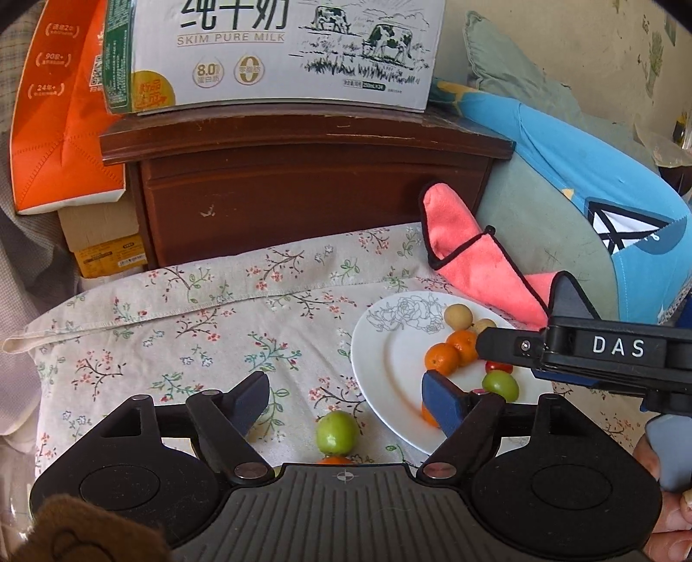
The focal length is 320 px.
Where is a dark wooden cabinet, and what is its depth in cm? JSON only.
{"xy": [312, 195], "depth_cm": 32.5}
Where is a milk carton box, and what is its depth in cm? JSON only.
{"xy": [281, 52], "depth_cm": 24.7}
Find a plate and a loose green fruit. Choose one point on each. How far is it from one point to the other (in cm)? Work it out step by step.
Plate: at (381, 346), depth: about 28.3 cm
Loose green fruit: at (336, 431), depth: about 19.8 cm
Gap in the image plane: about 5.8 cm
Depth gap = 28.3 - 19.8 = 8.5 cm
Total distance = sqrt(gap in the image plane^2 + depth gap^2) = sqrt(5.8^2 + 8.5^2) = 10.3 cm
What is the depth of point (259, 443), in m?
0.207
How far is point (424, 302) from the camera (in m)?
0.338
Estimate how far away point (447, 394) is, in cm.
11.6
